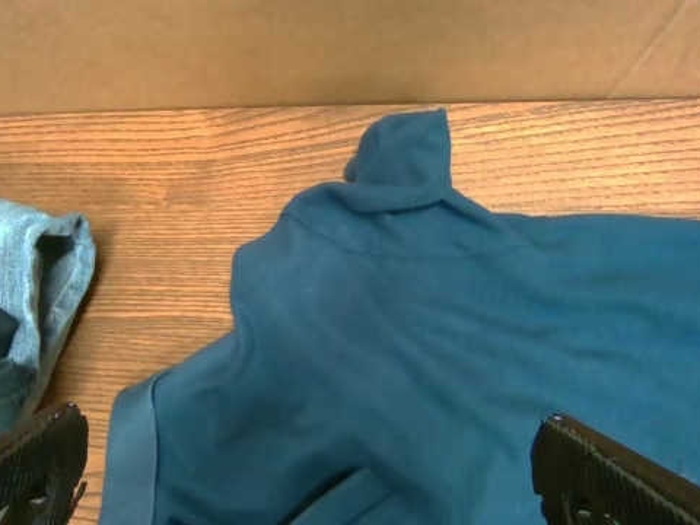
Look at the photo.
Splitting the image down the middle and listing items per half, on which half's list, right or left, does the shirt located at <473, 336> not appear? Answer: left
Splitting the photo down the middle, which half would be safe to throw away if the part of the shirt located at <473, 336> is needed, right or left? Answer: left
